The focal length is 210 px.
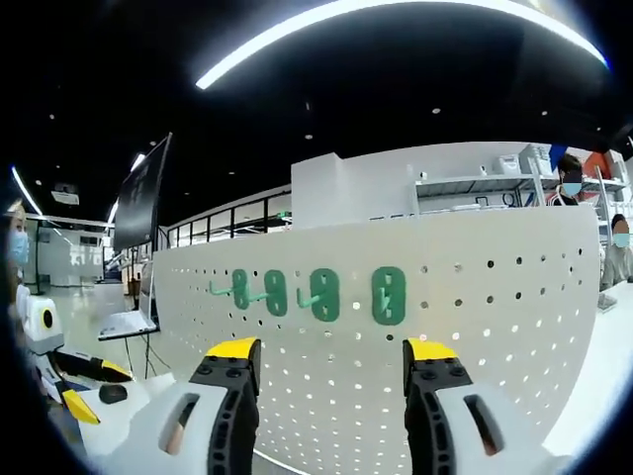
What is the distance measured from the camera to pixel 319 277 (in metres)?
0.17

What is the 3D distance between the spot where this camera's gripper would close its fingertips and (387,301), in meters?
0.04

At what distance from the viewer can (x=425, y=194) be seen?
214.8 cm

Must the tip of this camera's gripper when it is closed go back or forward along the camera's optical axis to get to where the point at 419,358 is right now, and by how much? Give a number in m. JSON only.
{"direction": "back", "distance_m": 0.049}

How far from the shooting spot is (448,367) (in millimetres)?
67

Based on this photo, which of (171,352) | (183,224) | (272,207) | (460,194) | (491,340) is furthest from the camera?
(183,224)

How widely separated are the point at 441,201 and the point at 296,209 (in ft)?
6.40

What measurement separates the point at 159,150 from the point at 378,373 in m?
0.82

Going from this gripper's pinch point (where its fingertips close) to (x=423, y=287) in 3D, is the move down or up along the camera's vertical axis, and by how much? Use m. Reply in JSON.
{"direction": "up", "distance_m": 0.024}

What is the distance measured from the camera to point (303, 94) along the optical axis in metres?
1.87

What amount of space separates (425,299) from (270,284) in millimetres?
138

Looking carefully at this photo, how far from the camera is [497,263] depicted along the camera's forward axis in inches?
4.46

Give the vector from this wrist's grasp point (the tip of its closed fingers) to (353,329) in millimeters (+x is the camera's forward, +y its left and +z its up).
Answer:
(29, -9, -13)

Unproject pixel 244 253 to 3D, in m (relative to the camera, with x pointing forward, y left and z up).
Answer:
(0.209, 0.088, -0.011)

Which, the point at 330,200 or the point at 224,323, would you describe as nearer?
the point at 224,323

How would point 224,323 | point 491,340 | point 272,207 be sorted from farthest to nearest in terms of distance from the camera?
point 272,207 > point 224,323 > point 491,340

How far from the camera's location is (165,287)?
12.48 inches

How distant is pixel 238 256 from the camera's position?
0.21 metres

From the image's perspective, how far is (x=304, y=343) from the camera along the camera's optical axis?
0.17 metres

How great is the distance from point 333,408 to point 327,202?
2.69m

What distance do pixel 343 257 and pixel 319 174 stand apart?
9.401 ft

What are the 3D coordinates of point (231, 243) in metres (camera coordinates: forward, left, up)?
(0.220, 0.109, -0.001)

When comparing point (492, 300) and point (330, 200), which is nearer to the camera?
point (492, 300)

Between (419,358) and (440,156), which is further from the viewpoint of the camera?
(440,156)

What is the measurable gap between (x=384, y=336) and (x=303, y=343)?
0.07 metres

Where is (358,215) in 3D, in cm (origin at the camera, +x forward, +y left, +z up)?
(271.3, -39.9, 36.9)

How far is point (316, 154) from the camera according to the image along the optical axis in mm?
2955
